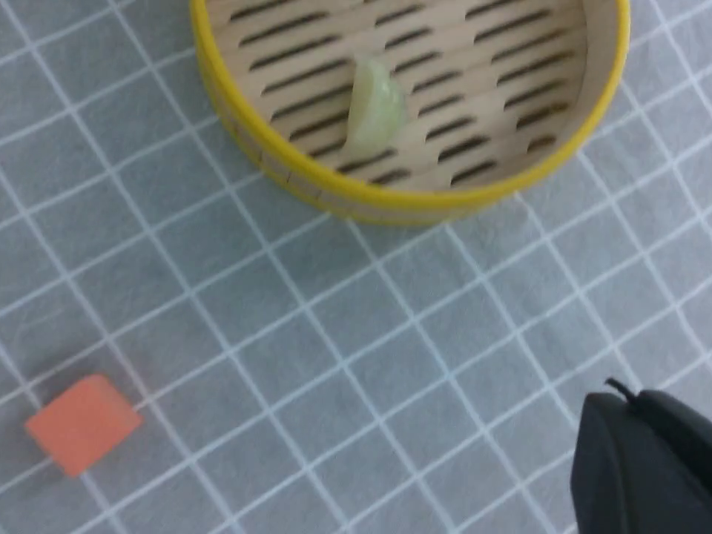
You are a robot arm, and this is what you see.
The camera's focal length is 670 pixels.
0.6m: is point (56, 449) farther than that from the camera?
Nope
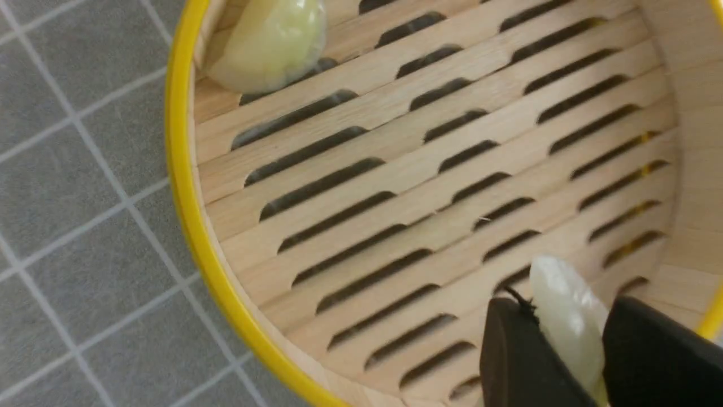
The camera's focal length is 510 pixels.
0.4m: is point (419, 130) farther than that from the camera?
Nope
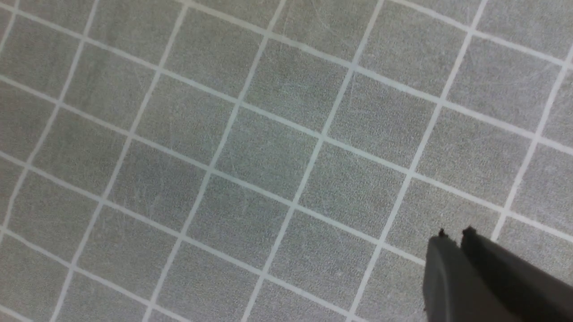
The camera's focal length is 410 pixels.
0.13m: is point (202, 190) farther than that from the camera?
Yep
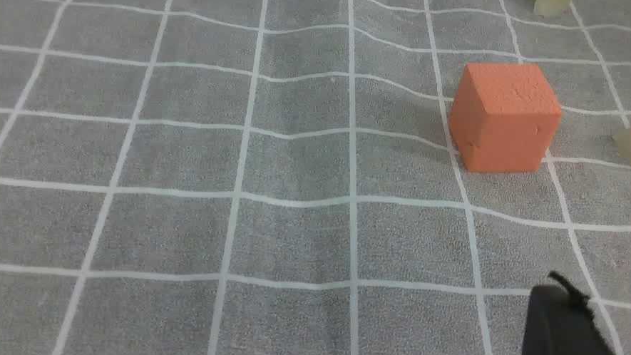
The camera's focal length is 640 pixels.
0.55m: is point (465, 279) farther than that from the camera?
Nope
